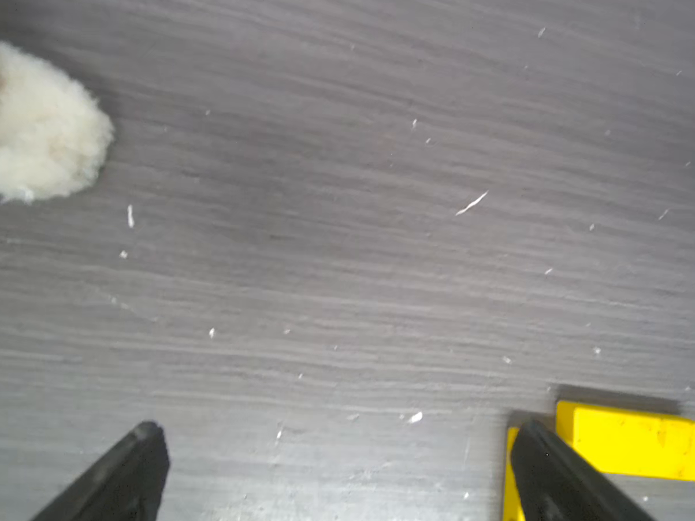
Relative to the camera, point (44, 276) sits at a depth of 18 centimetres.
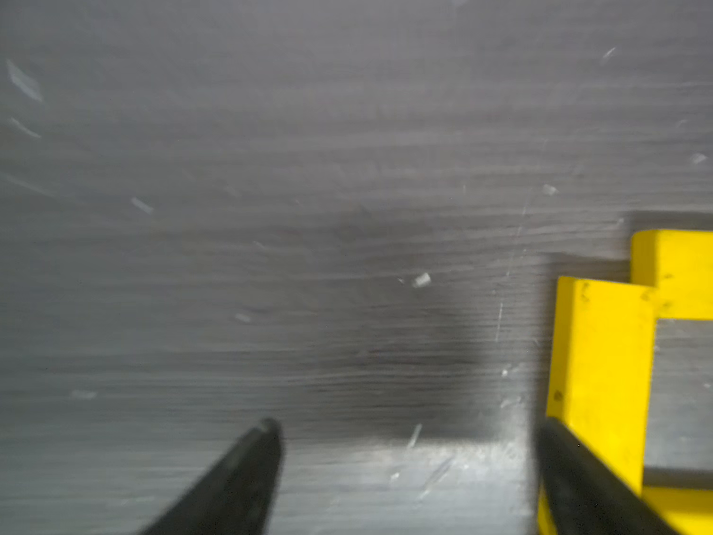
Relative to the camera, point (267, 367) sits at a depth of 13 centimetres.
